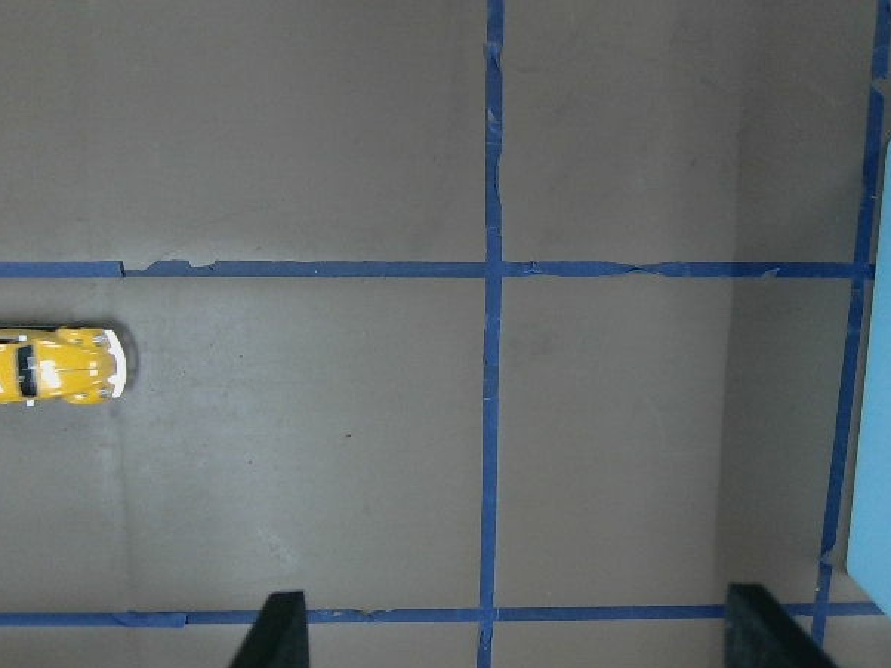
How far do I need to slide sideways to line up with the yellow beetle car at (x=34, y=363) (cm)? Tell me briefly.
Should be 26.7 centimeters to the left.

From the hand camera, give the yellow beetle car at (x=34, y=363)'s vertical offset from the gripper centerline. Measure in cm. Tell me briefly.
Around 2.5 centimeters up, I think.

